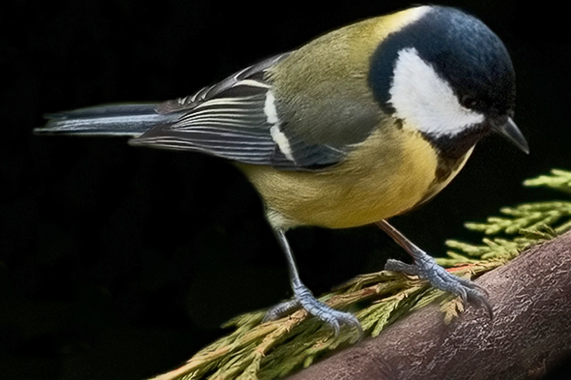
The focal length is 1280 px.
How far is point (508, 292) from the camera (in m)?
0.306
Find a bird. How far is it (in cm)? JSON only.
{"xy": [342, 131], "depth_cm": 33.5}
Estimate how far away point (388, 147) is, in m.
0.326
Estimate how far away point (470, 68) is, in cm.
31.3
